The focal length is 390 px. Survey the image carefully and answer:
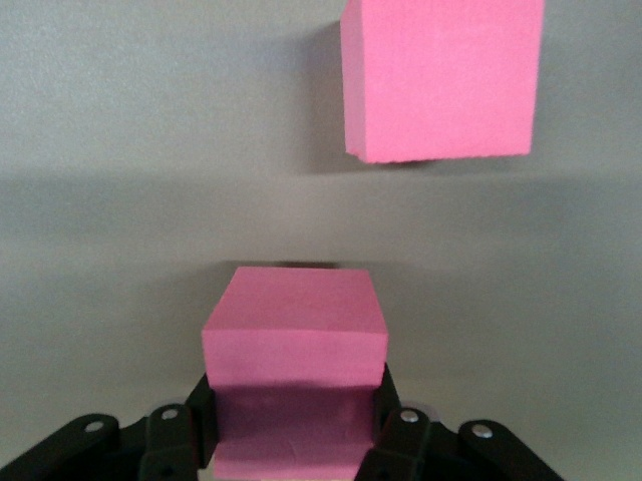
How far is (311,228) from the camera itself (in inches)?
7.86

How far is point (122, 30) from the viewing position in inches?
6.64

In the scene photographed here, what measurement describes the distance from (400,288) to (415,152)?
96 millimetres

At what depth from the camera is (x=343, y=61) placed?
0.172m

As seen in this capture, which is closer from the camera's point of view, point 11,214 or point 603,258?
point 11,214

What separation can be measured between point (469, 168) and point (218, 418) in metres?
0.161

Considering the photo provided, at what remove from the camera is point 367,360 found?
0.129 metres

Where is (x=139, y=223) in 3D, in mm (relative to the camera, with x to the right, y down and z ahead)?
(-92, -10, 193)

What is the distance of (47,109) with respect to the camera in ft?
0.575

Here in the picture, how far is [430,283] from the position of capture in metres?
0.212

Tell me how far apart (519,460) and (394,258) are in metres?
0.122

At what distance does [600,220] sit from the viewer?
20.9 centimetres

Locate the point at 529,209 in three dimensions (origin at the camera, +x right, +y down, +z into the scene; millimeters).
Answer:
(108, -19, 204)

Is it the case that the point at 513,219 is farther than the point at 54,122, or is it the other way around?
the point at 513,219

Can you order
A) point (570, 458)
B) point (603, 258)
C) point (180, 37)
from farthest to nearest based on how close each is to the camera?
point (570, 458) → point (603, 258) → point (180, 37)

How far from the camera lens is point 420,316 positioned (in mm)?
218

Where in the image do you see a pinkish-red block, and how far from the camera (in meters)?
(293, 326), 0.128 meters

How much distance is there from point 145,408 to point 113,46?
0.623ft
